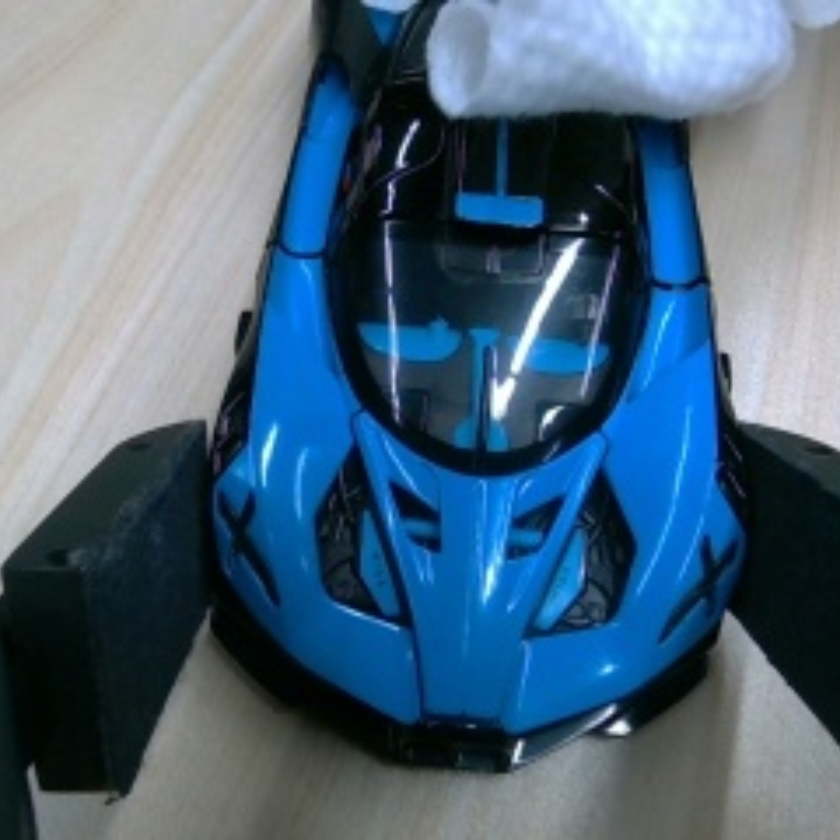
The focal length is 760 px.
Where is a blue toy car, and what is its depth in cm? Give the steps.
Location: (477, 474)
Opposite edges: (240, 339), (737, 459)
Apparent size = √((737 − 240)² + (459 − 339)²) = 511 px
Real size ≈ 5.9 cm
Depth = focal length × real size / apparent size = 760 × 5.9 / 511 = 8.8 cm
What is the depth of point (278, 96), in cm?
15.8
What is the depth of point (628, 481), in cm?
8.3
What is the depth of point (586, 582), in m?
0.09
